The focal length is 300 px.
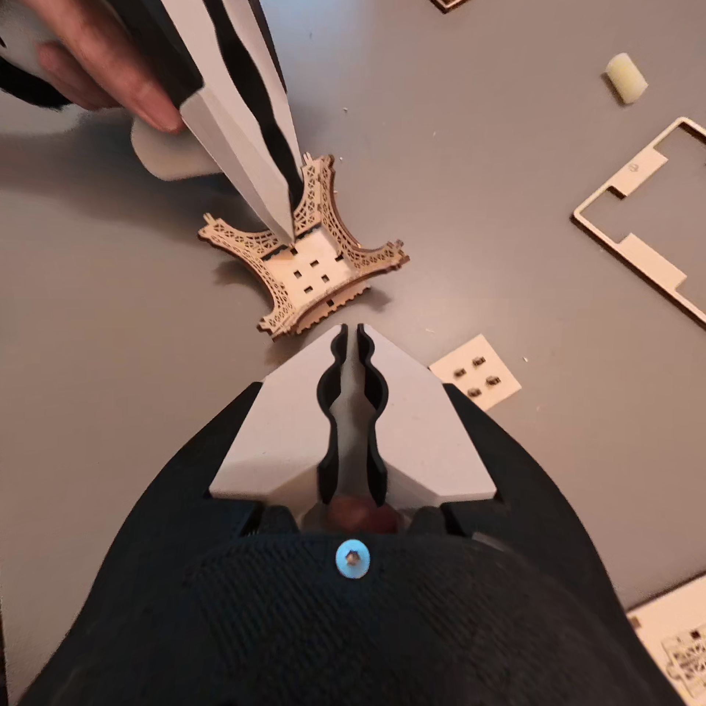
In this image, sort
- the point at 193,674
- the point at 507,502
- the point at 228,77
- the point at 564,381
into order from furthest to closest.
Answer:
the point at 564,381
the point at 228,77
the point at 507,502
the point at 193,674

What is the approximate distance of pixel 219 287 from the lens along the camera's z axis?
0.165m

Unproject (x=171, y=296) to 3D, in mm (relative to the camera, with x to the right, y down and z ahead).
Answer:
(-101, -32, 166)

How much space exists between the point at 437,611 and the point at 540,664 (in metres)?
0.014

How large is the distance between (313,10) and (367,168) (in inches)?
5.15

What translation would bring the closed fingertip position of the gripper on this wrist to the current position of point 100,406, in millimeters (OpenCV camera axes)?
(-133, 43, 3)

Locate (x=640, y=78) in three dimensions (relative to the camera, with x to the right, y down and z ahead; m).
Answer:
(0.159, -0.152, 0.164)

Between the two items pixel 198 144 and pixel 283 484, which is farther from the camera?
pixel 198 144

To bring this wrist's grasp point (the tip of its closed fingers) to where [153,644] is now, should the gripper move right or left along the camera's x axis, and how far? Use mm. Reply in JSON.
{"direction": "left", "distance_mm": 27}

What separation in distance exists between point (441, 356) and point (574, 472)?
79 mm

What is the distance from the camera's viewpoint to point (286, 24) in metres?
0.200

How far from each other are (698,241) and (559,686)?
0.216m

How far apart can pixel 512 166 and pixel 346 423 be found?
17.1 cm

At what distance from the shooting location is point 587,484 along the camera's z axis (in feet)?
0.441

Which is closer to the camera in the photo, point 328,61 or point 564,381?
point 564,381

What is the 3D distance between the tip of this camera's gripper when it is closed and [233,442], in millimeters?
92

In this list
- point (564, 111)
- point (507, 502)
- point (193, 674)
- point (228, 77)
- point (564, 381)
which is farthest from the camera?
point (564, 111)

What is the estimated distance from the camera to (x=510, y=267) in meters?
0.157

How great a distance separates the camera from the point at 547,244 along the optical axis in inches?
6.24

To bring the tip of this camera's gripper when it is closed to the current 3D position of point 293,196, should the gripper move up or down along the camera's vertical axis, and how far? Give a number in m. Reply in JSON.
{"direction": "up", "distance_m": 0.066}

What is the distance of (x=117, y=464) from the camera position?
0.149 metres

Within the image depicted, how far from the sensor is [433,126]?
17.7 centimetres

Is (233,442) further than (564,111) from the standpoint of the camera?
No

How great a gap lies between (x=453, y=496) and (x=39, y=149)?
30.5 cm

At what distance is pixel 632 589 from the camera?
0.125 m

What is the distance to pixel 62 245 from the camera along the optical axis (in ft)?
0.579

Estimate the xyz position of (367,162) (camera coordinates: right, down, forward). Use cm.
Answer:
(0.9, -11.3, 17.5)
